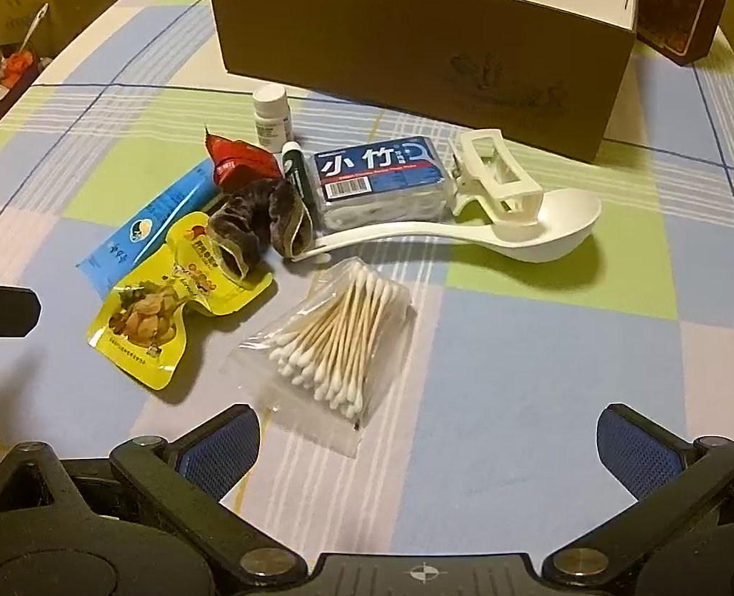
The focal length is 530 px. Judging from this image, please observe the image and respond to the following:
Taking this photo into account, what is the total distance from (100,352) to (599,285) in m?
0.307

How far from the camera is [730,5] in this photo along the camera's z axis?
59.7 centimetres

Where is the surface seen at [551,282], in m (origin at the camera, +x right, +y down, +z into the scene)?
(0.111, -0.009, 0.308)

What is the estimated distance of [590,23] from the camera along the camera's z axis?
0.914 ft

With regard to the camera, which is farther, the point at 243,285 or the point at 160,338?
the point at 243,285

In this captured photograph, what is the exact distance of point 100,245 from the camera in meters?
0.341

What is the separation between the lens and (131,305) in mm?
301

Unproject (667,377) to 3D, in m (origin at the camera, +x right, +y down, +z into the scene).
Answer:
(0.169, 0.047, 0.266)

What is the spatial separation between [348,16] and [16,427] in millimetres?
359

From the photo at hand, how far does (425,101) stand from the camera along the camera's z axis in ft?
1.280

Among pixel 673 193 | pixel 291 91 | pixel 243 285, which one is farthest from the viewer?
pixel 291 91

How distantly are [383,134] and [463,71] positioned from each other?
79 millimetres

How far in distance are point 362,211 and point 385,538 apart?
0.188 m

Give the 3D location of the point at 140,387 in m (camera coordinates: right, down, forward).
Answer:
(-0.129, 0.051, 0.279)

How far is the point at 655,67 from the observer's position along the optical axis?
0.453 metres

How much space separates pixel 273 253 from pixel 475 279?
126 millimetres

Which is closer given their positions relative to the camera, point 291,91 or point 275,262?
point 275,262

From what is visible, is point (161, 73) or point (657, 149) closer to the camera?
point (657, 149)

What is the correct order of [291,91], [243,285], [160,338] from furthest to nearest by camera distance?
[291,91], [243,285], [160,338]

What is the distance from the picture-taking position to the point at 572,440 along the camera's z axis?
25.1 centimetres

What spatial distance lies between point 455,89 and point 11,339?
0.362 metres

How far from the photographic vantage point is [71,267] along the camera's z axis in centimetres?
33.1

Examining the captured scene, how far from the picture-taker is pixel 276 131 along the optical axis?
373 mm
